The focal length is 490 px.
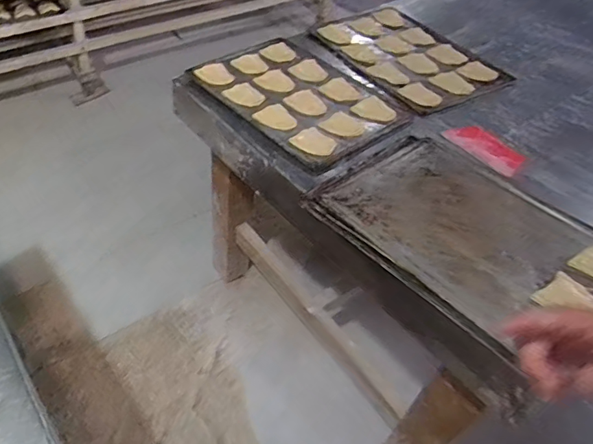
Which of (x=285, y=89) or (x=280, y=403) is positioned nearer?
(x=285, y=89)

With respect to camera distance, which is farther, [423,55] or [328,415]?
[328,415]

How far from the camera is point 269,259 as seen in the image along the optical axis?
60.32 inches

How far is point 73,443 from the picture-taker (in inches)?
54.40

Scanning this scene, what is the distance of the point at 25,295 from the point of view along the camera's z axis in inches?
62.07

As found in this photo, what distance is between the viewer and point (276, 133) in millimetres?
1056

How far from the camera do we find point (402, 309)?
874 millimetres

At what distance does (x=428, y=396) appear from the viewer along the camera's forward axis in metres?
1.06

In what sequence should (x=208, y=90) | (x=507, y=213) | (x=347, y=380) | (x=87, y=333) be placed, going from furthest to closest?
(x=347, y=380), (x=87, y=333), (x=208, y=90), (x=507, y=213)

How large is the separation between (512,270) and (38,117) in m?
2.37

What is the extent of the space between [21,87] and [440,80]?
197.3 cm

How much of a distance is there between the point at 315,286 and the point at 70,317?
2.893ft

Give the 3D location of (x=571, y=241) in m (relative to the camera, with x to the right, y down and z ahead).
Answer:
(0.460, 0.031, 0.943)

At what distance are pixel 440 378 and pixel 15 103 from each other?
2.31 meters

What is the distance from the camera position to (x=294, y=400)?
1.69 m

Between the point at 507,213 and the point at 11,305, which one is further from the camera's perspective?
the point at 11,305

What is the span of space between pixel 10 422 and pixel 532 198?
3.119 ft

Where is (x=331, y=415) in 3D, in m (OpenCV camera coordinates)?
(0.100, 0.629, 1.677)

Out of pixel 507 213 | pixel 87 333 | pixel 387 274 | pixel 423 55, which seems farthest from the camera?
pixel 87 333

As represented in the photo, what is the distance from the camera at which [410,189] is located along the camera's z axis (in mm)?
981

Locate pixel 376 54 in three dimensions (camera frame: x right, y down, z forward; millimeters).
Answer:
(212, -463, 1385)

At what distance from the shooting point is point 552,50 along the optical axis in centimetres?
140.9

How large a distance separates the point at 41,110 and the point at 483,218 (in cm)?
227.4
